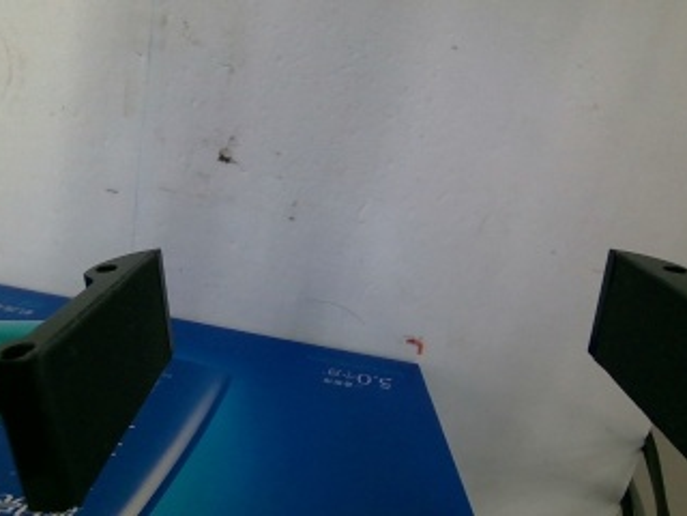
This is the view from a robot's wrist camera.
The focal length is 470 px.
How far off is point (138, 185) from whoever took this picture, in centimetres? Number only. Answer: 22.3
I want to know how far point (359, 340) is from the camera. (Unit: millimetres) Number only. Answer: 246
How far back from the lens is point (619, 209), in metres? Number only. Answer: 0.233
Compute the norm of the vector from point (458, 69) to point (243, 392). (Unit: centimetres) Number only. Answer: 17.1
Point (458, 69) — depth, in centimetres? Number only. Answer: 21.5
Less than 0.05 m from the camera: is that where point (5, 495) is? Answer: no
